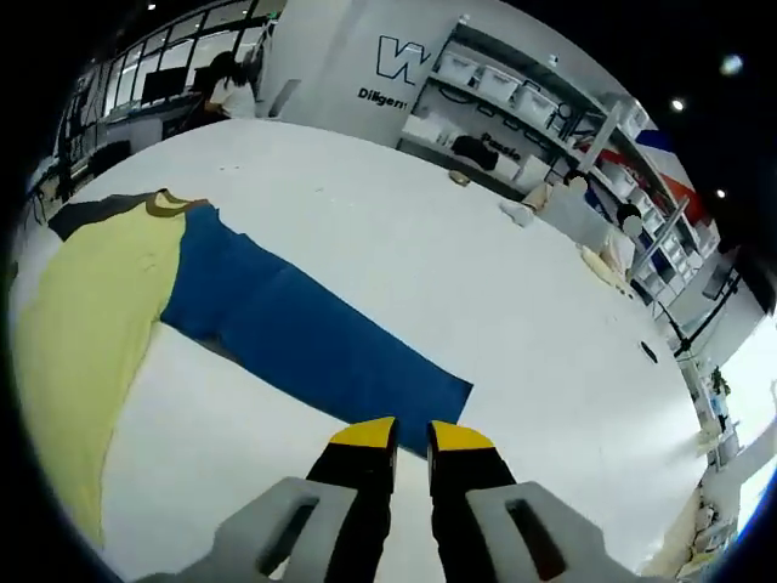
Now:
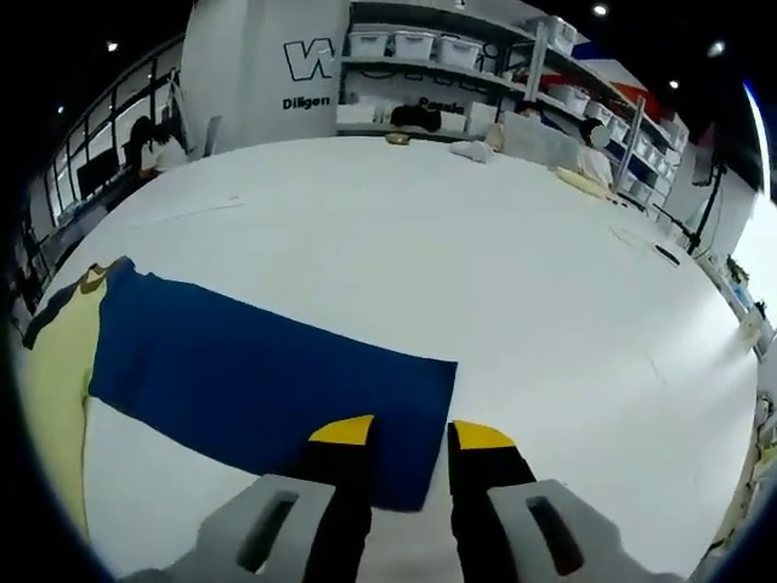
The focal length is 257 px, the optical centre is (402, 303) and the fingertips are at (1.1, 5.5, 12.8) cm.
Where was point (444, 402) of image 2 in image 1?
[455, 417]
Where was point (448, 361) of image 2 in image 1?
[467, 381]
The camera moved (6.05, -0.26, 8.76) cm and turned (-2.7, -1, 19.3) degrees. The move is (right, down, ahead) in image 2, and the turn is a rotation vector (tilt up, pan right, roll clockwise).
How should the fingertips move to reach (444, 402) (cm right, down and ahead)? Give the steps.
Same point in image 1: (455, 417)
Lens distortion: too large to triangulate
Estimated depth ≈ 13.4 cm
Right of the camera ≈ 2.3 cm
Down from the camera ≈ 5.5 cm
Offset = (right, down, depth) - fingertips = (2.3, 5.5, 13.4) - (1.1, 5.5, 12.8) = (1.2, 0.0, 0.6) cm
If I closed now, would that point be between the fingertips? maybe
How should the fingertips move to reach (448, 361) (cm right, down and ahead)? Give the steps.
Same point in image 1: (467, 381)
Lens distortion: too large to triangulate
Estimated depth ≈ 15.5 cm
Right of the camera = (x - centre x) · depth / focal length = (448 - 402) · 15.5 / 257 = 2.8 cm
Down from the camera = (y - centre y) · depth / focal length = (361 - 303) · 15.5 / 257 = 3.5 cm
Offset = (right, down, depth) - fingertips = (2.8, 3.5, 15.5) - (1.1, 5.5, 12.8) = (1.7, -2.0, 2.7) cm
If I closed now, would that point be between the fingertips? no
